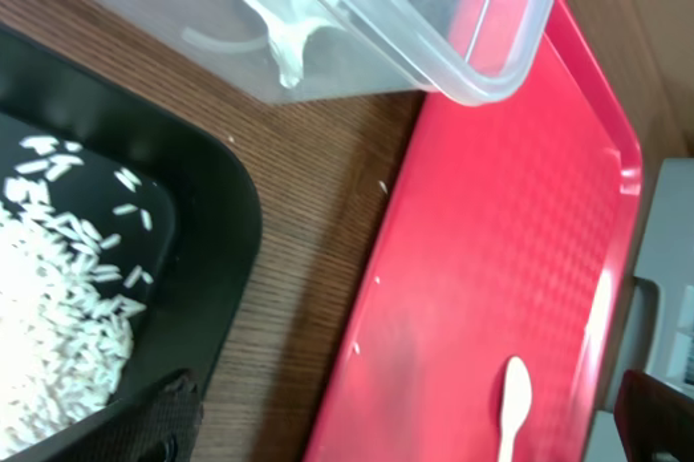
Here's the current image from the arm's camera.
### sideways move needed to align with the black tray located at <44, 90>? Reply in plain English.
The arm's lateral step to align the jaws with the black tray located at <44, 90> is 8.6 centimeters left.

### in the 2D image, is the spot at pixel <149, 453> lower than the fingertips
Yes.

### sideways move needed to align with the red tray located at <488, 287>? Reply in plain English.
The arm's lateral step to align the jaws with the red tray located at <488, 287> is 4.9 centimeters right.

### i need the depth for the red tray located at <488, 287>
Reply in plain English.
From where the picture was taken, the red tray located at <488, 287> is about 27.2 centimeters away.

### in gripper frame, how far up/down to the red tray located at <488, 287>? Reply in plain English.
The TCP, moving up or down in the gripper frame to center on the red tray located at <488, 287>, needs to go 7.4 centimeters down.

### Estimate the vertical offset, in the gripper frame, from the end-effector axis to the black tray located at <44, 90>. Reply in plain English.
In the end effector frame, the vertical misalignment between the approach axis and the black tray located at <44, 90> is 6.0 centimeters up.

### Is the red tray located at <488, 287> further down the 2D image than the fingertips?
No.

